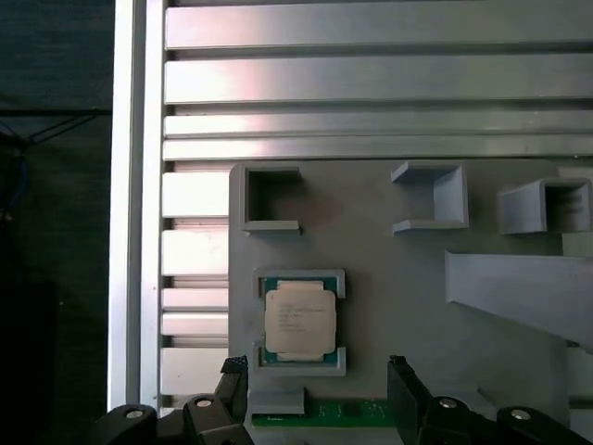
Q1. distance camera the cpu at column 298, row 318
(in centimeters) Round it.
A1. around 22 cm

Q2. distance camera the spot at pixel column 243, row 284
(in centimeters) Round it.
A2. around 24 cm

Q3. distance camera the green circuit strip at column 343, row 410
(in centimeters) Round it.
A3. around 22 cm

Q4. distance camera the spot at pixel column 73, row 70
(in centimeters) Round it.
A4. around 117 cm

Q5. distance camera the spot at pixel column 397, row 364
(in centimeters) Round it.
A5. around 14 cm

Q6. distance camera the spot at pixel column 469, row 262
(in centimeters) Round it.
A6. around 21 cm

